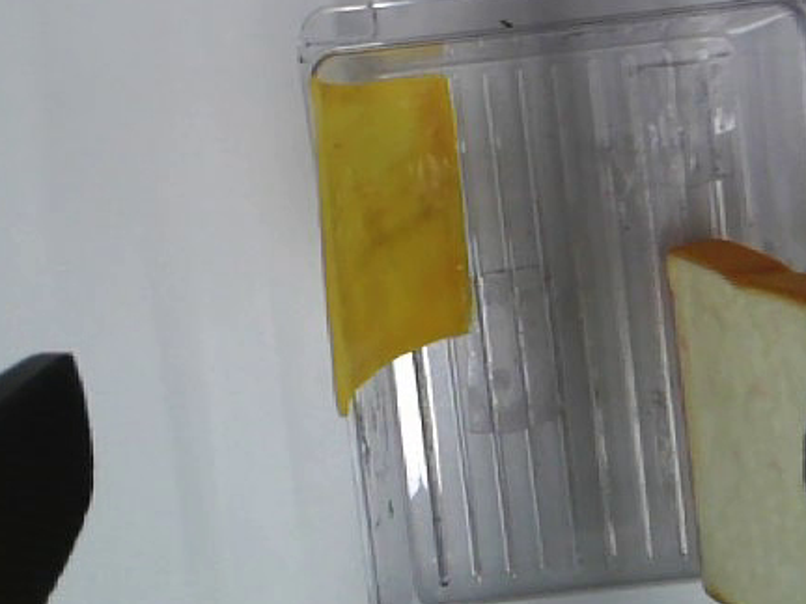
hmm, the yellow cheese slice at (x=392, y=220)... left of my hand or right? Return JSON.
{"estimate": "left"}
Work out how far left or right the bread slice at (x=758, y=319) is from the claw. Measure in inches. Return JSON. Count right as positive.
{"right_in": 3.2}
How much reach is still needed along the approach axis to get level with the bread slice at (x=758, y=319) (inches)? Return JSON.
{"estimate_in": 4.1}
